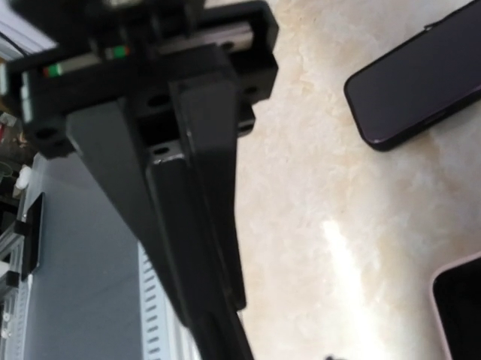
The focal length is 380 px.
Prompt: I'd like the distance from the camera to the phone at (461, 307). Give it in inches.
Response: 7.5 in.

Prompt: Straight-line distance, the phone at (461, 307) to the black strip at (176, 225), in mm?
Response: 178 mm.

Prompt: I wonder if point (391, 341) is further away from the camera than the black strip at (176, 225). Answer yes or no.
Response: Yes.

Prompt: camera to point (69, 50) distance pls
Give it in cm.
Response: 11.8 cm.

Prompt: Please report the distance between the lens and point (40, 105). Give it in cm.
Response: 11.1 cm.

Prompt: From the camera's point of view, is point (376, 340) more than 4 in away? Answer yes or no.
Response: Yes.

